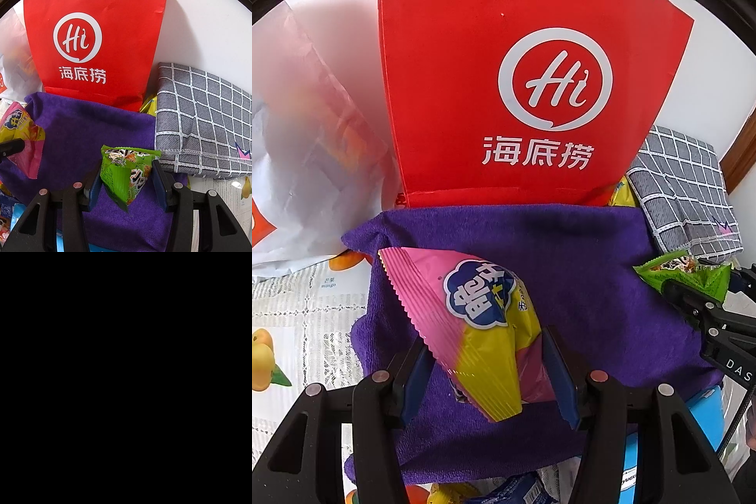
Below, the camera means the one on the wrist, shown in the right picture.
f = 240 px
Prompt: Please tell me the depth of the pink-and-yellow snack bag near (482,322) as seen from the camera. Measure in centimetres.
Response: 9.4 centimetres

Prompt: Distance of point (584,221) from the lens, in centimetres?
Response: 23.5 centimetres

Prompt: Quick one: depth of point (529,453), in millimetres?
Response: 111 millimetres

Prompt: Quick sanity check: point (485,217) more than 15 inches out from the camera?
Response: no

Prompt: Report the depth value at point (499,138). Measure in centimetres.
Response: 16.3 centimetres

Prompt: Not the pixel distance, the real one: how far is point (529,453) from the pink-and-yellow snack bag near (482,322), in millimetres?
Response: 103 millimetres

